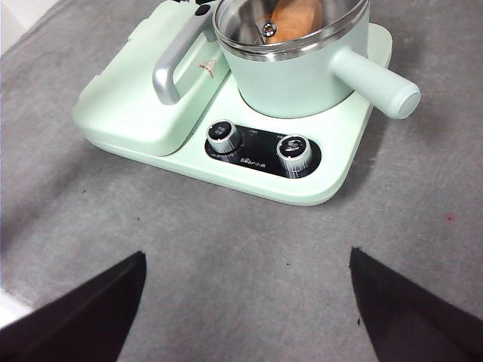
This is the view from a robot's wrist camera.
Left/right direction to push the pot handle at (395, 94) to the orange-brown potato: left.
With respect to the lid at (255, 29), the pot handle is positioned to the right in the frame.
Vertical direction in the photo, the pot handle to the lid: up.
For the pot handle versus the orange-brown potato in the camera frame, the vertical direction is down.
